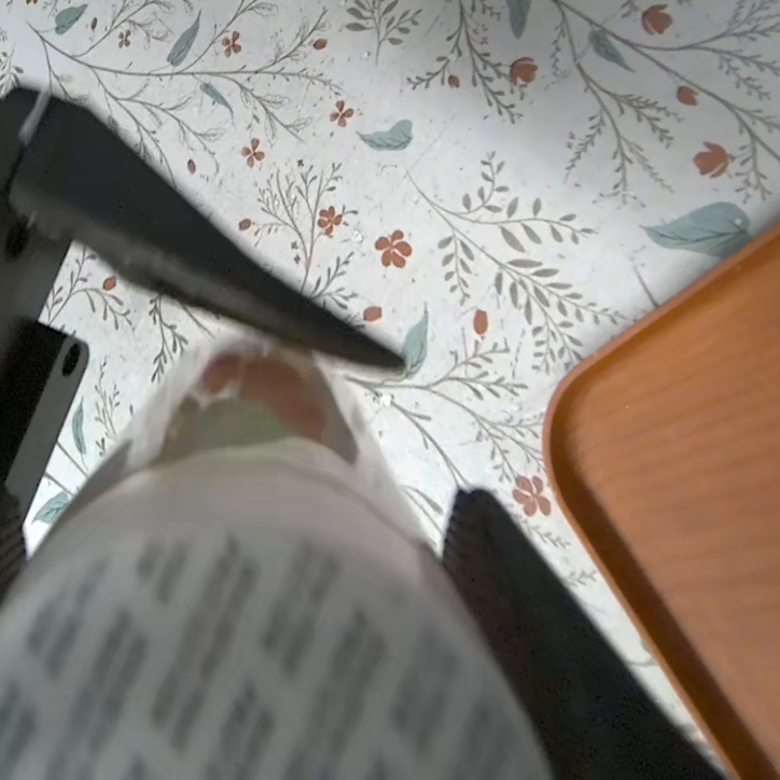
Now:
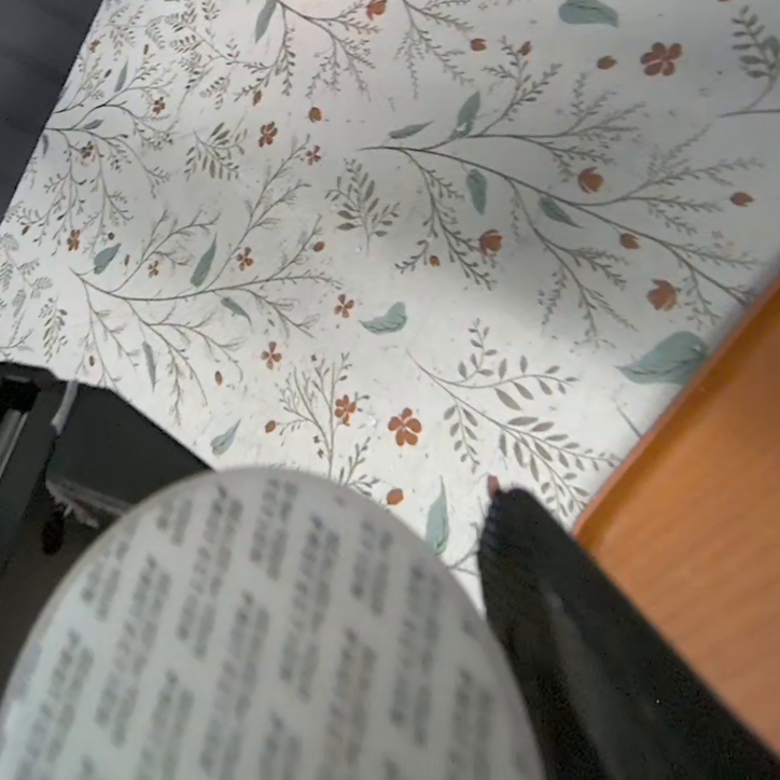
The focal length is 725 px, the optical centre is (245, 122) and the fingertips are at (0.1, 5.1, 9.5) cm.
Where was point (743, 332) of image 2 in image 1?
out of view
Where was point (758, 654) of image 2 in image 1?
[726, 516]
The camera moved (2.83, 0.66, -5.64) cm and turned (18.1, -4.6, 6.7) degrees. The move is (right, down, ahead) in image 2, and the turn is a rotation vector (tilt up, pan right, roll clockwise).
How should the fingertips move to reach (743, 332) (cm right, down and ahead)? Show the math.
In image 1: out of view, so can't triangulate
Estimated depth ≈ 26.6 cm
Right of the camera ≈ 18.4 cm
Down from the camera ≈ 7.2 cm
Offset = (right, down, depth) - fingertips = (18.4, 7.2, 26.6) - (0.1, 5.1, 9.5) = (18.3, 2.1, 17.1) cm
Between the fingers? no
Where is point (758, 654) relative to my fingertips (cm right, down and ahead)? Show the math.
In image 1: (726, 516)
Lens distortion: small
Without the rotation = (726, 516) rotated by (-18.1, 4.6, -6.7) degrees = (1042, 844)
Shift in x = 1042 - 758 = 284 px
Pixels from centre = 1042 - 245 = 797 px
Depth = (focal length × move right - pixels from centre × move ahead) / shift = (725 × 2.83 - 797 × (-5.64)) / 284 = (2051.75 - (-4495.08)) / 284 = 6546.83 / 284 = 23.1 cm
Right of the camera ≈ 16.4 cm
Down from the camera ≈ 15.9 cm
Offset = (right, down, depth) - fingertips = (16.4, 15.9, 23.1) - (0.1, 5.1, 9.5) = (16.3, 10.8, 13.6) cm
Between the fingers? no
